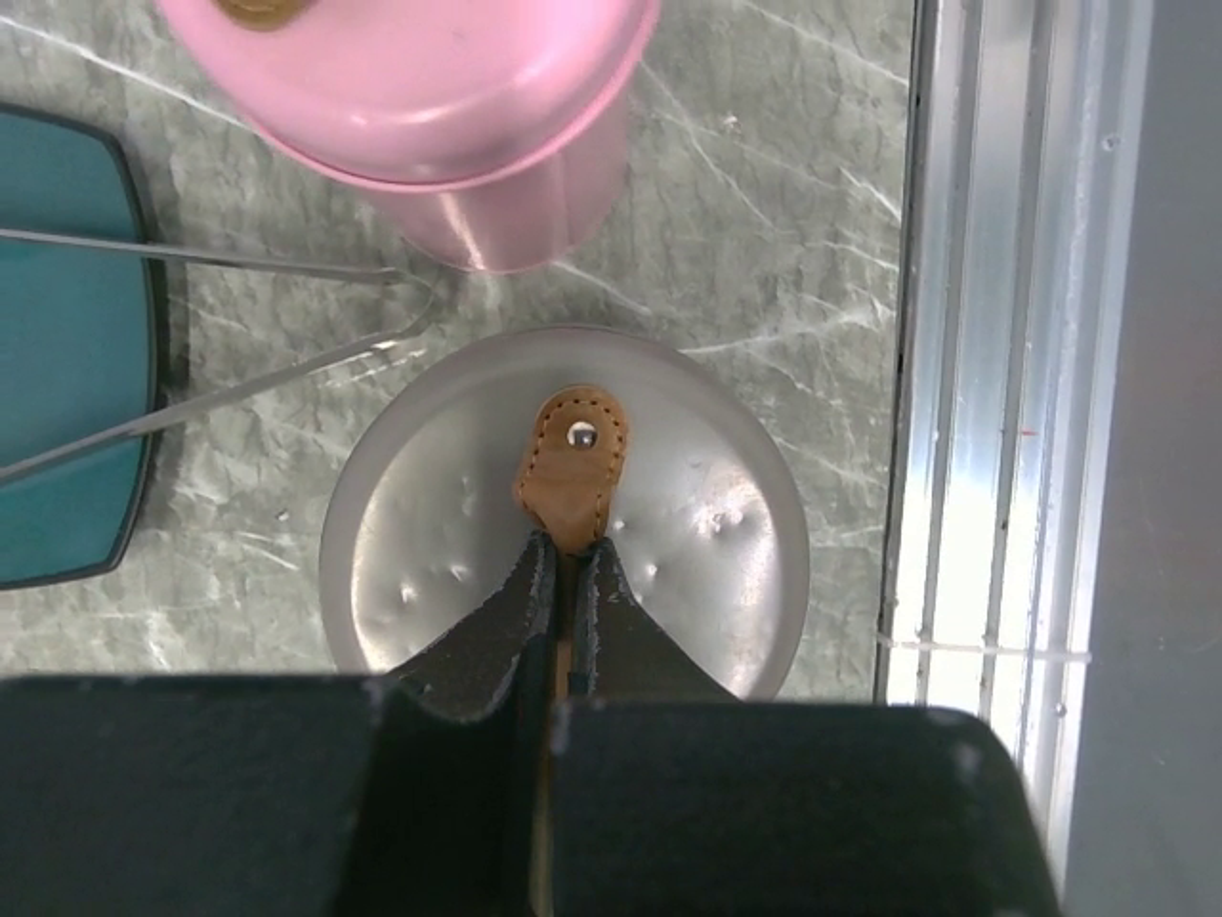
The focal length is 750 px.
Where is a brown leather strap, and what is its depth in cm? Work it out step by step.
Position in the image: (569, 469)
Endpoints: (551, 535), (593, 386)
Span in the image = √((593 - 551)² + (535 - 386)²) = 155 px
Actual span ≈ 3.0 cm
Depth = focal length × actual span / span in the image = 750 × 3.0 / 155 = 14.5 cm
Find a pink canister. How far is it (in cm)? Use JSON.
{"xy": [472, 115], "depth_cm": 14.8}
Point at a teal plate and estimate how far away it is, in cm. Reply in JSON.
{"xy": [79, 310], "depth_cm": 28.4}
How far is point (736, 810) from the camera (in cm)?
3.0
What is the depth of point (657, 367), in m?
0.148
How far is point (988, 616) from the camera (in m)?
0.324
